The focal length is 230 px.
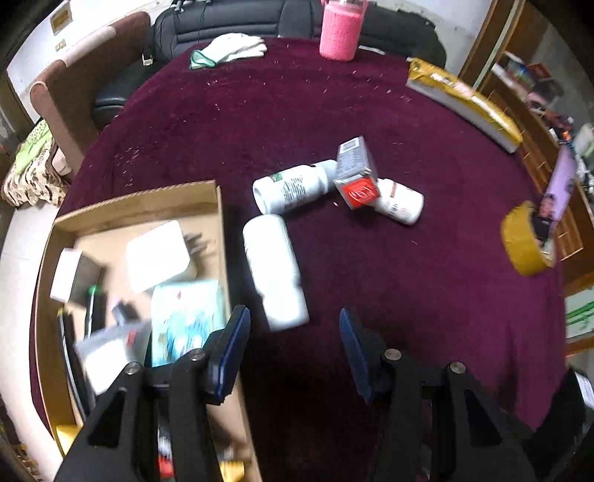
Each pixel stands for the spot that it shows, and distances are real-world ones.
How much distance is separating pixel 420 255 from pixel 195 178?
23.5 centimetres

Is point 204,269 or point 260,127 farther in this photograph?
point 260,127

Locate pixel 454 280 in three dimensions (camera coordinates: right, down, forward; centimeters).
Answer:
(16.1, 3.1, 19.0)

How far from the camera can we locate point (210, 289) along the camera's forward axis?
144 millimetres

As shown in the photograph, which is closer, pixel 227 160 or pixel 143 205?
pixel 143 205

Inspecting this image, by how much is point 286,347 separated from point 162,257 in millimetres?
114

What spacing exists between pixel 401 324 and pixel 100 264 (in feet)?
0.921

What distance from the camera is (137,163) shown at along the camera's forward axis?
215mm

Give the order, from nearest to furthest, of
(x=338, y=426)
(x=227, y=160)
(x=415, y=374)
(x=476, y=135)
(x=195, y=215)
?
(x=415, y=374) → (x=338, y=426) → (x=195, y=215) → (x=227, y=160) → (x=476, y=135)

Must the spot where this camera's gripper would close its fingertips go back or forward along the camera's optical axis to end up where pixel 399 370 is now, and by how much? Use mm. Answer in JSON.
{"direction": "back", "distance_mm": 65}

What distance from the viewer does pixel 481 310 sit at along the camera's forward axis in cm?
18.0

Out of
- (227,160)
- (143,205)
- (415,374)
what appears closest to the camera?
(415,374)

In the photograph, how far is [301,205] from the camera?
0.672 feet

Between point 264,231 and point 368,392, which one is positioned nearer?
point 368,392

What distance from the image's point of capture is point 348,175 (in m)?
0.149

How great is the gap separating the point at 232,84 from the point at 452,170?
1.170ft

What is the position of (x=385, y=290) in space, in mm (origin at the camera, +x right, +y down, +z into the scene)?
(77, 35, 182)

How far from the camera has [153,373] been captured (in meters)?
0.066

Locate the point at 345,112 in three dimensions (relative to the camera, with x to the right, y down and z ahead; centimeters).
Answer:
(7.0, -19.1, 27.0)

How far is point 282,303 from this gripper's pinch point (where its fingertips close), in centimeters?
1.6

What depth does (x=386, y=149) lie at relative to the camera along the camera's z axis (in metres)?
0.247

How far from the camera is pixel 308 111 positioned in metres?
0.263

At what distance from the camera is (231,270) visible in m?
0.178

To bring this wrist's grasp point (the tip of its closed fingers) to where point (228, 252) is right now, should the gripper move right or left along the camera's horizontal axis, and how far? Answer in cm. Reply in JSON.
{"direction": "left", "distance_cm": 5.5}

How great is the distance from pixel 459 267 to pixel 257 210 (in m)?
0.214

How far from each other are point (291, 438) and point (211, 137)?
31.1 cm

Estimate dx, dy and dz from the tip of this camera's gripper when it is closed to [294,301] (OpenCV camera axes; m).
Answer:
(0.000, -0.001, 0.015)
